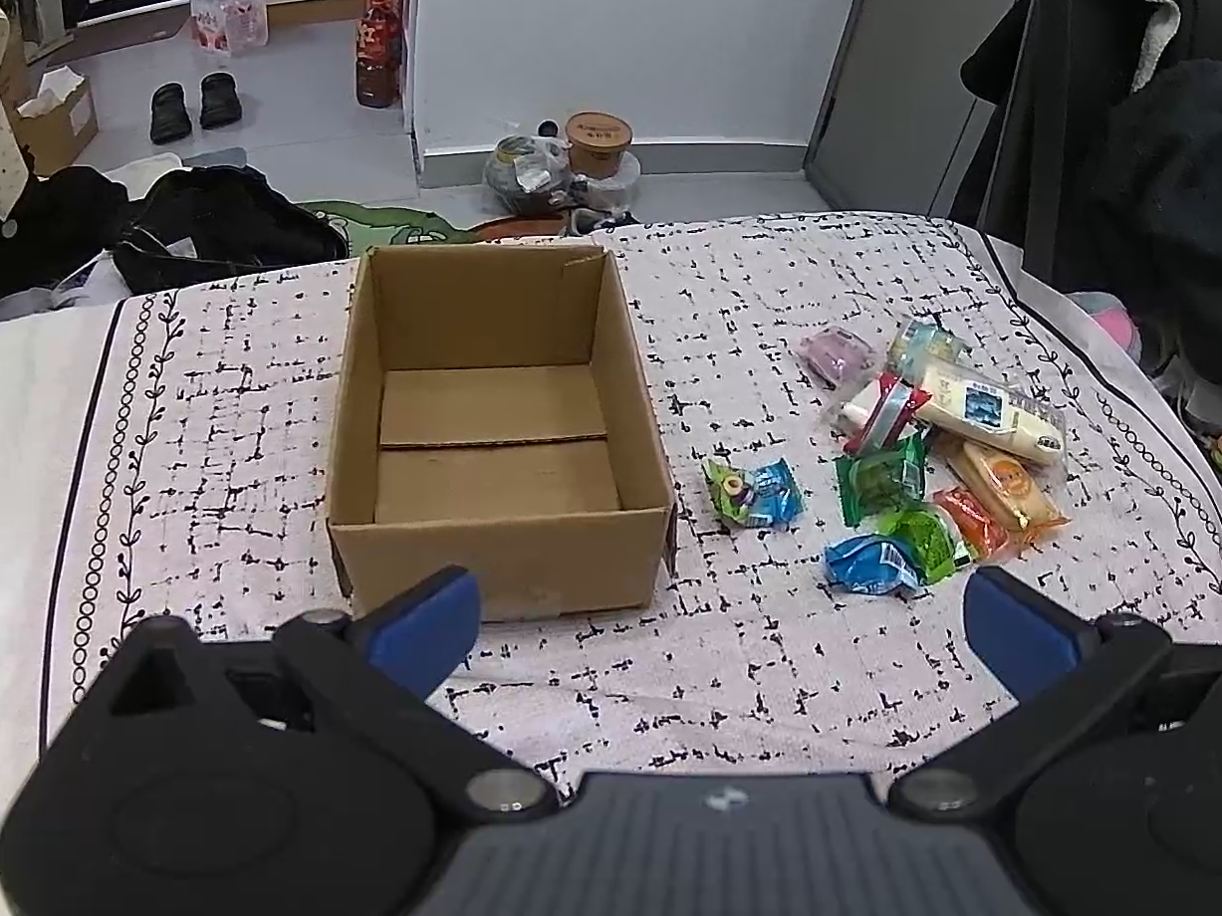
> Does the long white packet at pixel x=991, y=414 come after or before the image centre in a right-to-left scan?
before
> From the camera's view, a person staring at the blue-green packet at pixel x=757, y=494 hears 'look at the long white packet at pixel x=991, y=414'. Which way do they turn, left or right?
right
